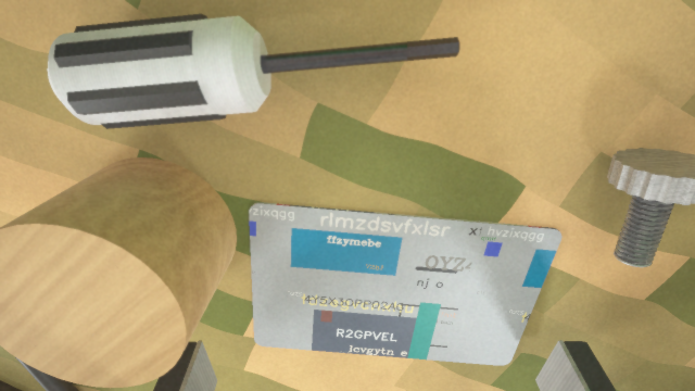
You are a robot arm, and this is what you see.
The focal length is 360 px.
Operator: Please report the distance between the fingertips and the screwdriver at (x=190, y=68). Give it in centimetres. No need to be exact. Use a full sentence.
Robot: Right now, the screwdriver at (x=190, y=68) is 9 cm from the gripper tips.
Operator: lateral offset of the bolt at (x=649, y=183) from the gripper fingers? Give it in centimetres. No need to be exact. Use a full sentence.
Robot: In the left-right direction, the bolt at (x=649, y=183) is displaced from the claw by 5 cm to the right.
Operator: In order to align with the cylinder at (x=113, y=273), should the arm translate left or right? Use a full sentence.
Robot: To line up with the cylinder at (x=113, y=273), the gripper must shift left.
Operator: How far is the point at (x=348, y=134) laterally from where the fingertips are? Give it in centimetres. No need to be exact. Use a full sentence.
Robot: The side offset from the fingertips to the point at (x=348, y=134) works out to 1 cm to the left.
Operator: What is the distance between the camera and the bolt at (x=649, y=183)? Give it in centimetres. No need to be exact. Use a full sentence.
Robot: The bolt at (x=649, y=183) lies at roughly 7 cm from the camera.
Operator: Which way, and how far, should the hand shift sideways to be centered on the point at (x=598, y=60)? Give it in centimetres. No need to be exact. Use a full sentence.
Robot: Measured sideways from the fingers, the position of the point at (x=598, y=60) is 5 cm to the right.
